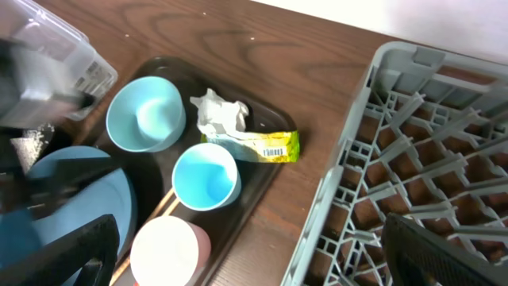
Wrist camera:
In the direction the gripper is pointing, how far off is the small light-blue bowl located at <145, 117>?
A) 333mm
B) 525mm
A) 333mm
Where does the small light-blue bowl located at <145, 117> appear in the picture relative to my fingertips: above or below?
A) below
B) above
B) above
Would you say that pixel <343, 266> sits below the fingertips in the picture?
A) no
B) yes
B) yes
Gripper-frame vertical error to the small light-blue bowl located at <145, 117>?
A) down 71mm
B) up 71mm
A) down 71mm
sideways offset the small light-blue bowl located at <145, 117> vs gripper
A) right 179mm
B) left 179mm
B) left 179mm
